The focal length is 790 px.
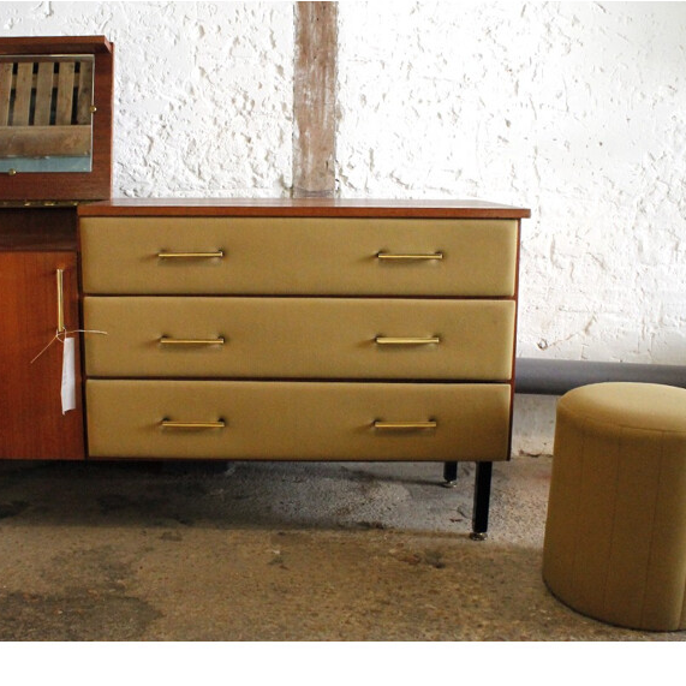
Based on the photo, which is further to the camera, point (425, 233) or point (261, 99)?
point (261, 99)

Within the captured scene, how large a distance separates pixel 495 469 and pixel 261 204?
4.50 feet

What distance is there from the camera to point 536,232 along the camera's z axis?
2893mm

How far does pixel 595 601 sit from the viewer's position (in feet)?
6.58

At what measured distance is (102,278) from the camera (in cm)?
213

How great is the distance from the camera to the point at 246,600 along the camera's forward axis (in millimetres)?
2018

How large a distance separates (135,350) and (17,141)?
36.5 inches

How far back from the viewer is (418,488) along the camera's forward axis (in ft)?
9.12

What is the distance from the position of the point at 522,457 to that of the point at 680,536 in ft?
3.76

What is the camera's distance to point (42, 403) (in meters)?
2.19

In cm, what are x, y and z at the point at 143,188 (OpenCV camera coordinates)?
(-72, -56, 280)

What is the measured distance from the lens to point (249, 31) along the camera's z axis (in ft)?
8.90

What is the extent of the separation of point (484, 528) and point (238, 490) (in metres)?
0.84

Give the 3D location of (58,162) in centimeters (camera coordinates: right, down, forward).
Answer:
(-95, -60, 256)

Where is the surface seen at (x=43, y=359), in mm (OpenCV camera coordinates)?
(-841, 48, 2167)

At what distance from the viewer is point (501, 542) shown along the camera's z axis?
2404 millimetres

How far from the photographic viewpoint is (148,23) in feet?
8.84

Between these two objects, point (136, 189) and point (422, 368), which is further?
point (136, 189)

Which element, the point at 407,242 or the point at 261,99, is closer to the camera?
the point at 407,242

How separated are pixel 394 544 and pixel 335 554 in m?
0.19

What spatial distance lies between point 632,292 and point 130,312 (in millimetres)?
1835
